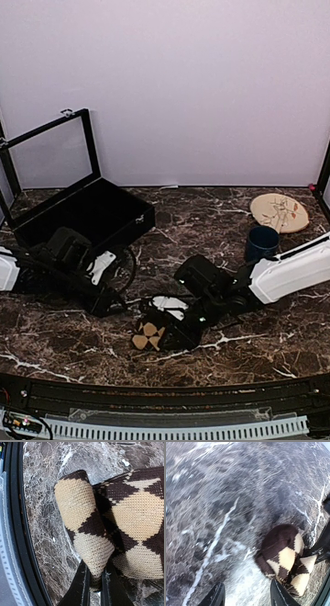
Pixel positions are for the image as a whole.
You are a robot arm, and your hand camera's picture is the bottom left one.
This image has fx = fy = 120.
Question: If you want to line up with the sock at <137, 517>, is it a left or a right move?
Answer: Right.

